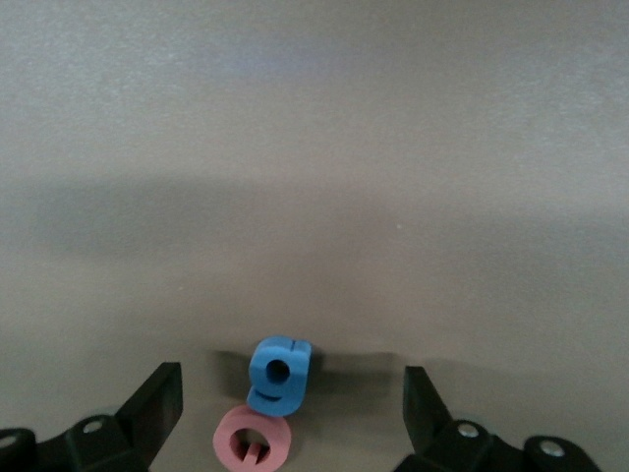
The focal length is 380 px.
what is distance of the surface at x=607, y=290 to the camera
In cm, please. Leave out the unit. 14.1
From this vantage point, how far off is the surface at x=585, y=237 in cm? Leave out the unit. 13.7
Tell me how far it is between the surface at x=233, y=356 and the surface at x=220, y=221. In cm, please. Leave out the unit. 5.7
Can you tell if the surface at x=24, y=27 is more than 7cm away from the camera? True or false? True.
